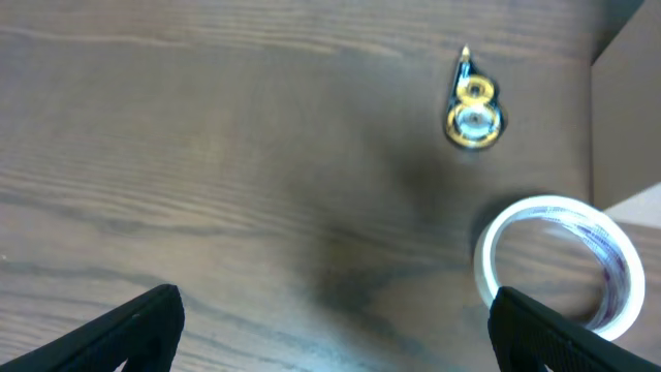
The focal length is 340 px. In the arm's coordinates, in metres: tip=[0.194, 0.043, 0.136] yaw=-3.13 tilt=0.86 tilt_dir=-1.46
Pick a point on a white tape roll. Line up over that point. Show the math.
White tape roll: pixel (559, 210)
Where the gripper would land: (357, 317)
Error right in the picture ≈ 0.137 m
Error up in the picture ≈ 0.066 m
Picture right, in the arm's axes = (cos(yaw), sin(yaw)) = (cos(-3.13), sin(-3.13)) = (-1.000, -0.012)
Picture up, in the arm's axes = (-sin(yaw), cos(yaw)) = (0.012, -1.000)
Move = error right · picture right + error up · picture up = 0.137 · (-1.000, -0.012) + 0.066 · (0.012, -1.000) = (-0.136, -0.068) m
New position = tip + move = (0.194, 0.043) + (-0.136, -0.068) = (0.058, -0.025) m
Length of the move = √((-0.136)² + (-0.068)²) = 0.152 m
Lined up before moving (within 0.02 m)? 0.152 ≥ 0.02, so no
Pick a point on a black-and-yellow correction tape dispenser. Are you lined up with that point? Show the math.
Black-and-yellow correction tape dispenser: pixel (473, 127)
Where the gripper would land: (357, 317)
Error right in the picture ≈ 0.094 m
Error up in the picture ≈ 0.138 m
Picture right, in the arm's axes = (cos(yaw), sin(yaw)) = (cos(-3.13), sin(-3.13)) = (-1.000, -0.012)
Picture up, in the arm's axes = (-sin(yaw), cos(yaw)) = (0.012, -1.000)
Move = error right · picture right + error up · picture up = 0.094 · (-1.000, -0.012) + 0.138 · (0.012, -1.000) = (-0.092, -0.139) m
New position = tip + move = (0.194, 0.043) + (-0.092, -0.139) = (0.102, -0.096) m
Length of the move = √((-0.092)² + (-0.139)²) = 0.167 m
Lined up (within 0.02 m)? 0.167 ≥ 0.02, so no
